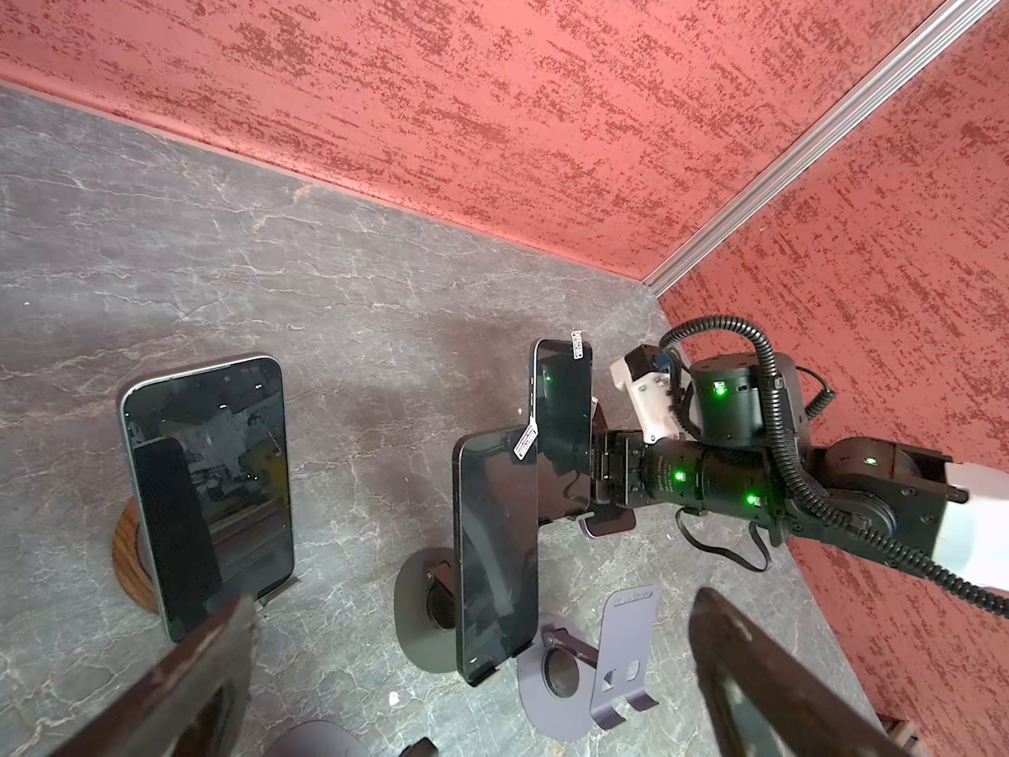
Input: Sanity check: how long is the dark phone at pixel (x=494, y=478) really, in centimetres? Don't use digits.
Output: fifteen centimetres
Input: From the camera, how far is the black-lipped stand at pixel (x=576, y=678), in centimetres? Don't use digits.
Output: thirty-seven centimetres
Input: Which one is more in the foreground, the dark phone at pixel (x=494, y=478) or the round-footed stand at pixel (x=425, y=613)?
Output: the dark phone
